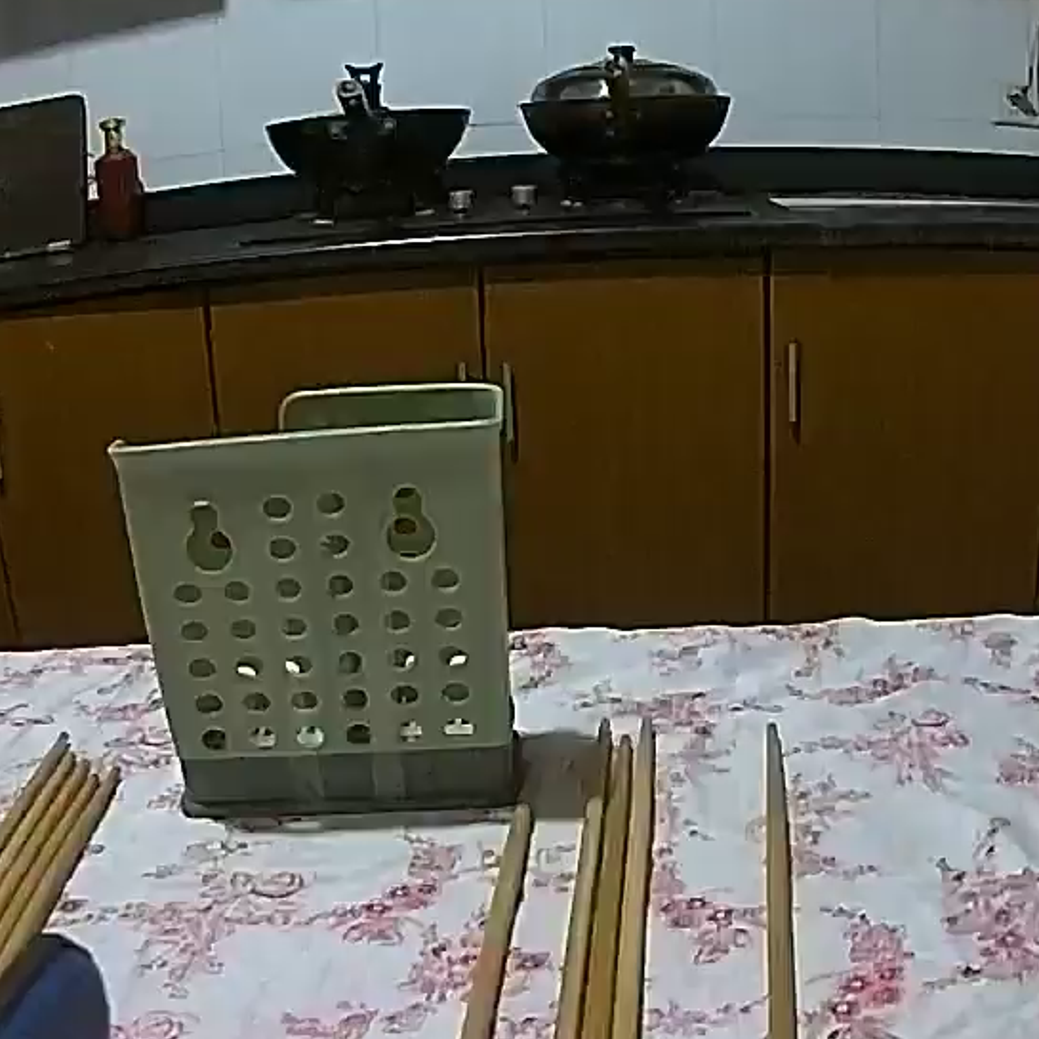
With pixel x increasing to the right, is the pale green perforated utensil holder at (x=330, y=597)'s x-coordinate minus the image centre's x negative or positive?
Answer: negative
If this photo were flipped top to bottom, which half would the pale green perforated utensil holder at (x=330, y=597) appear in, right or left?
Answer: left
